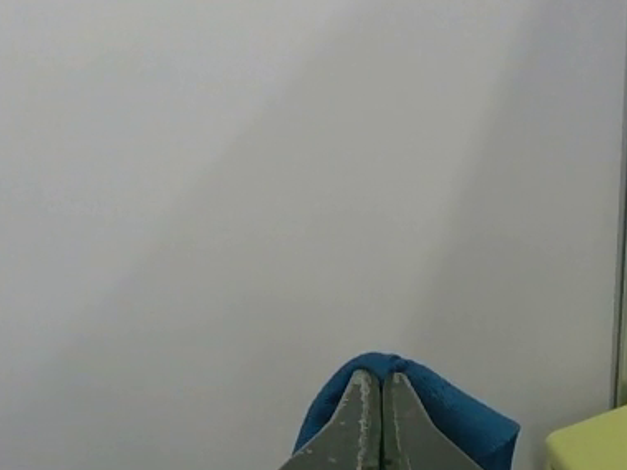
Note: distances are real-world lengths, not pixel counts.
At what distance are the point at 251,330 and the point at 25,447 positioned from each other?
277 millimetres

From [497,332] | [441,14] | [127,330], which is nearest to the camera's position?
[441,14]

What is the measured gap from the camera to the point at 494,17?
2.064 ft

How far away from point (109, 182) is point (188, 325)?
0.168 m

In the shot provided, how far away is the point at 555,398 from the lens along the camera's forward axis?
32.21 inches

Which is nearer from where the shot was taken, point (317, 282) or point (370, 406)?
point (370, 406)

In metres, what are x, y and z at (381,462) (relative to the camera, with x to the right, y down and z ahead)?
(0.010, 0.033, 0.091)

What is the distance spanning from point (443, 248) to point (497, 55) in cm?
20.8

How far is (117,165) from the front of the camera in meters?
0.628

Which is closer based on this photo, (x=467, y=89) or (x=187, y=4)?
(x=187, y=4)

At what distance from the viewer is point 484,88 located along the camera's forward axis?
25.68 inches

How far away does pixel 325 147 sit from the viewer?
651mm

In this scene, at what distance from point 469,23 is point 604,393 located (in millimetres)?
526

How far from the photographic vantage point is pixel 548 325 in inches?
30.43

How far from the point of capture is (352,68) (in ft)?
2.061

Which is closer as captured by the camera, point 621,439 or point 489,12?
point 489,12

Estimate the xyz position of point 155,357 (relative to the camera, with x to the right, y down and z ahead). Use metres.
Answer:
(-0.167, 0.131, 0.704)

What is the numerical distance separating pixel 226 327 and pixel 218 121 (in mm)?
218

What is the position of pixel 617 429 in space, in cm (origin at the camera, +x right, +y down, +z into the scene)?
(37.2, 23.7, 73.6)

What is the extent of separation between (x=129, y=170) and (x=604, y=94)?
1.602 feet

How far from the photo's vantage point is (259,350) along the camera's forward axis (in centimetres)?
72.0

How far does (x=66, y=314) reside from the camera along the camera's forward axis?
67.1 centimetres

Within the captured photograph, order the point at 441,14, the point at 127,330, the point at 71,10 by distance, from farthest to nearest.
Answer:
the point at 127,330
the point at 441,14
the point at 71,10
